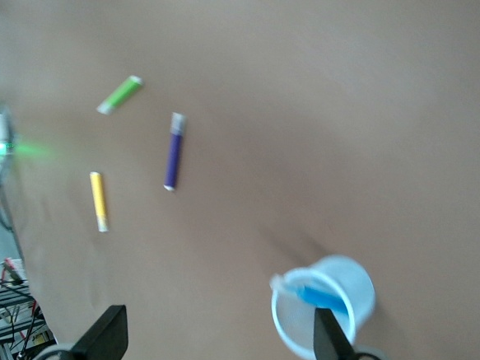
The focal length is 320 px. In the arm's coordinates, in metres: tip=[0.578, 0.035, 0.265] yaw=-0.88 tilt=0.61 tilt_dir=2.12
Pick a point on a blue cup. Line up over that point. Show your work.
Blue cup: at (351, 285)
Going straight down, the gripper lands at: (359, 240)
Error right in the image ≈ 0.005 m (as if seen from straight overhead; perspective puts the point's pixel left of the landing spot)
Error up in the image ≈ -0.041 m
Image right, in the arm's axes = (cos(yaw), sin(yaw)) = (cos(-0.88), sin(-0.88)) = (0.637, -0.771)
Image up, in the arm's axes = (-sin(yaw), cos(yaw)) = (0.771, 0.637)
Move = error right × image right + error up × image up = 0.005 × (0.637, -0.771) + (-0.041) × (0.771, 0.637) = (-0.028, -0.030) m
Goal = tip + move = (0.578, 0.035) + (-0.028, -0.030) = (0.550, 0.005) m
Length of the move = √((-0.028)² + (-0.030)²) = 0.041 m
Lined up before moving (within 0.02 m)? 0.041 ≥ 0.02, so no
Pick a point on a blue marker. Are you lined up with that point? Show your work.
Blue marker: at (316, 295)
Going straight down, the gripper lands at: (359, 240)
Error right in the image ≈ -0.027 m
Error up in the image ≈ -0.052 m
Image right, in the arm's axes = (cos(yaw), sin(yaw)) = (cos(-0.88), sin(-0.88)) = (0.637, -0.771)
Image up, in the arm's axes = (-sin(yaw), cos(yaw)) = (0.771, 0.637)
Move = error right × image right + error up × image up = -0.027 × (0.637, -0.771) + (-0.052) × (0.771, 0.637) = (-0.057, -0.012) m
Goal = tip + move = (0.578, 0.035) + (-0.057, -0.012) = (0.521, 0.023) m
Length of the move = √((-0.057)² + (-0.012)²) = 0.058 m
Lined up (within 0.02 m)? 0.058 ≥ 0.02, so no
